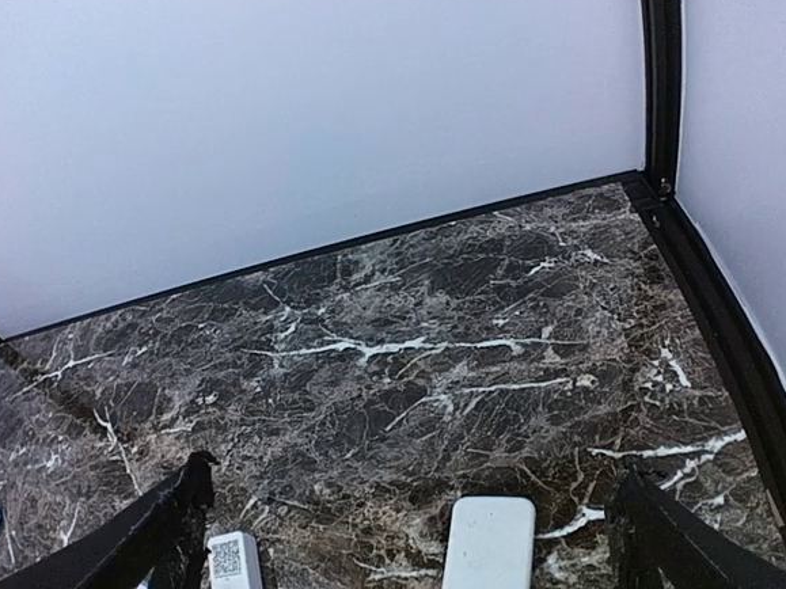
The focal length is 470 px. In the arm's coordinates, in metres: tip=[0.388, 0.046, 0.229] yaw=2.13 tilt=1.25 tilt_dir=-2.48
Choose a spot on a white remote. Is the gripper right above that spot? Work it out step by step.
White remote: pixel (490, 547)
Spot straight below the gripper: (509, 584)
Offset right in the image ≈ -0.008 m
Offset up in the image ≈ 0.024 m
Image right, in the arm's axes = (cos(yaw), sin(yaw)) = (cos(2.13), sin(2.13)) = (-0.531, 0.848)
Image up, in the arm's axes = (-sin(yaw), cos(yaw)) = (-0.848, -0.531)
Move = offset right · image right + offset up · image up = -0.008 · (-0.531, 0.848) + 0.024 · (-0.848, -0.531) = (-0.016, -0.020) m
Target = tip + move = (0.388, 0.046) + (-0.016, -0.020) = (0.372, 0.026) m
Distance to move = √((-0.016)² + (-0.020)²) = 0.026 m
Lined up (within 0.02 m)? 0.026 ≥ 0.02, so no
